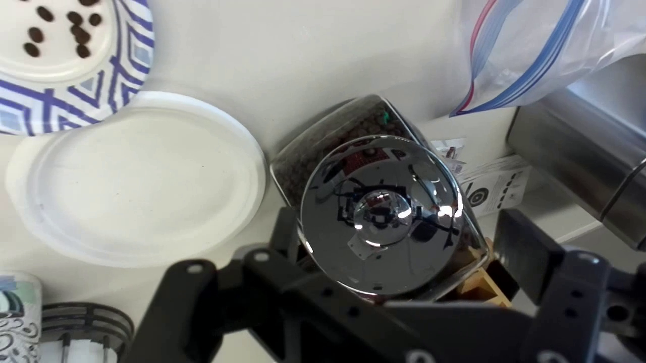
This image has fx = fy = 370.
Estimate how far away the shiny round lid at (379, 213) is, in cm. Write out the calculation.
Actual size: about 12.6 cm
Edges: (311, 175), (452, 254)
Size in the image = sqrt((452 - 311)^2 + (254 - 175)^2) = 162 px
Depth = focal length * actual size / size in the image = 370 * 12.6 / 162 = 28.8 cm
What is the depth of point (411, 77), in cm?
41.4
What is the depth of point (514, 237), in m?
0.143
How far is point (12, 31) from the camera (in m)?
0.254
